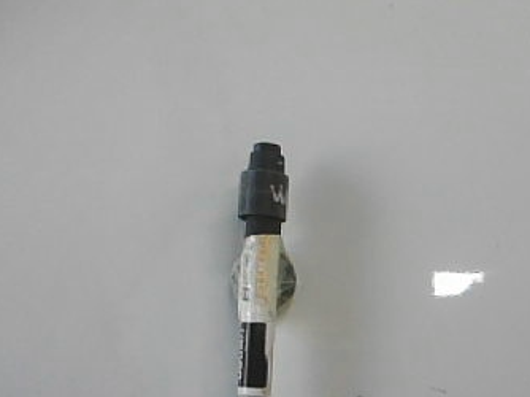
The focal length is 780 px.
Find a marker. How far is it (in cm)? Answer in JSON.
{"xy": [262, 181], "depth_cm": 34.0}
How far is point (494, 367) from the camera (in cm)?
35.7
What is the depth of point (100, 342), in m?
0.368
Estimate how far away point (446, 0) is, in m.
0.373
